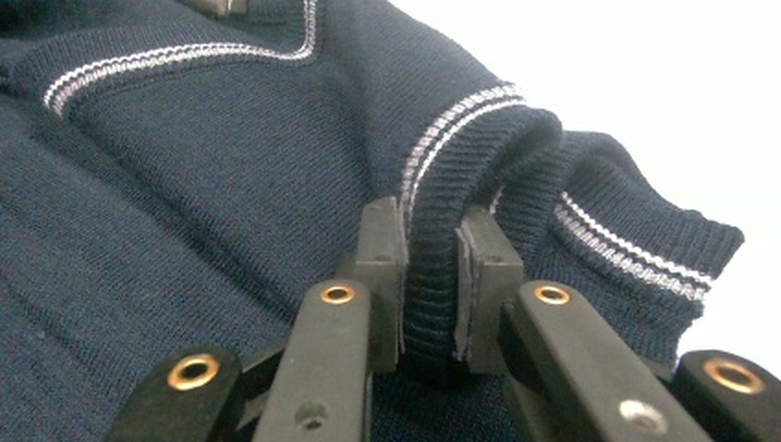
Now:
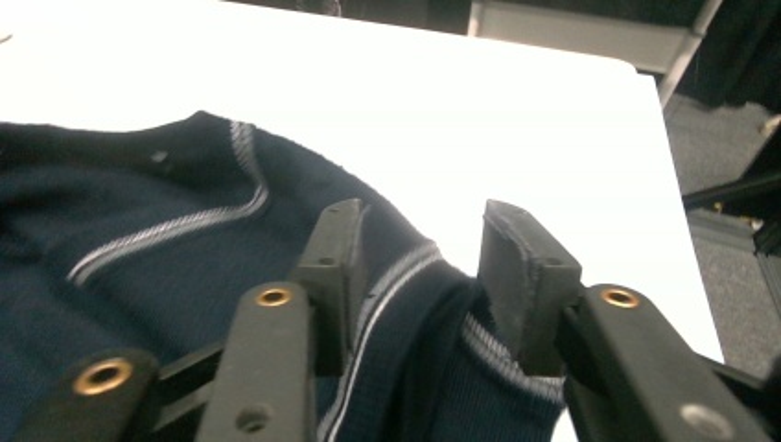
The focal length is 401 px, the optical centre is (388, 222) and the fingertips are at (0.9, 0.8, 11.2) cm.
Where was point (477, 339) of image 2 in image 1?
[574, 219]
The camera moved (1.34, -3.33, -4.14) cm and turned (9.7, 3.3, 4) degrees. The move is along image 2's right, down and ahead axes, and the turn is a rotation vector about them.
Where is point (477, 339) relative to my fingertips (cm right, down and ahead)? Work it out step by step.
Match in image 1: (574, 219)
Lens distortion: small
With the camera's turn undone = (574, 219) rotated by (-9.7, -3.3, -4) degrees = (550, 275)
Disparity in x = 550 − 477 = 73 px
Pixels from centre = 550 − 388 = 162 px
Depth = (focal length × move right − pixels from centre × move ahead) / disparity = (401 × 1.34 − 162 × (-4.14)) / 73 = (537.34 − (-670.68)) / 73 = 1208.02 / 73 = 16.5 cm
Right of the camera = (x − centre x) × depth / focal length = (477 − 388) × 16.5 / 401 = 3.7 cm
Down from the camera = (y − centre y) × depth / focal length = (339 − 222) × 16.5 / 401 = 4.8 cm
From the fingertips = (right, down, depth) − fingertips = (3.7, 4.8, 16.5) − (0.9, 0.8, 11.2) = (2.8, 4.0, 5.3) cm
Between the fingers? no
